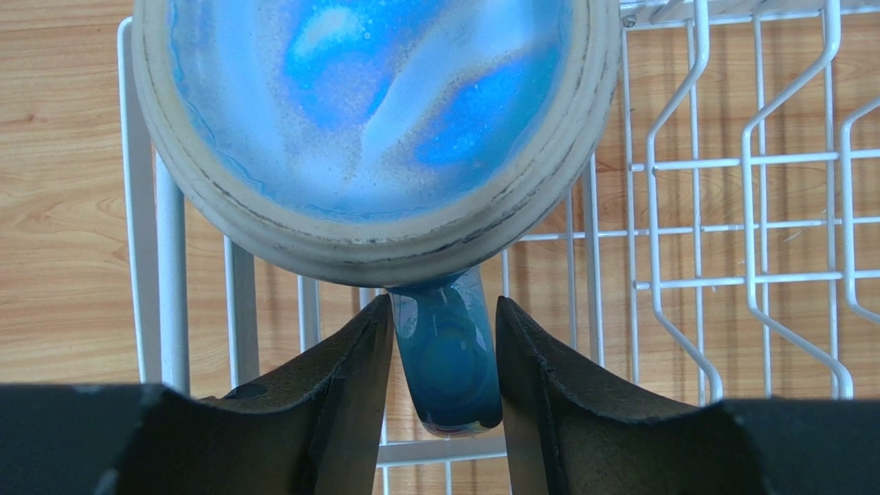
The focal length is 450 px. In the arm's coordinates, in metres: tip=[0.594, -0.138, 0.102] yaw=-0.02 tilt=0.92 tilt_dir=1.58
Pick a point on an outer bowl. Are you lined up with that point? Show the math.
Outer bowl: at (395, 246)
Going straight down, the gripper lands at: (444, 308)
Gap right in the image ≈ -0.004 m
Gap up in the image ≈ 0.017 m
Image right, in the arm's axes = (cos(yaw), sin(yaw)) = (cos(-0.02), sin(-0.02)) = (1.000, -0.020)
Image up, in the arm's axes = (-sin(yaw), cos(yaw)) = (0.020, 1.000)
Move = gap right * image right + gap up * image up = -0.004 * (1.000, -0.020) + 0.017 * (0.020, 1.000) = (-0.004, 0.017) m
Goal = tip + move = (0.594, -0.138) + (-0.004, 0.017) = (0.590, -0.121) m
Length of the move = sqrt((-0.004)^2 + 0.017^2) = 0.017 m
Lined up (within 0.02 m)? 0.017 < 0.02, so yes
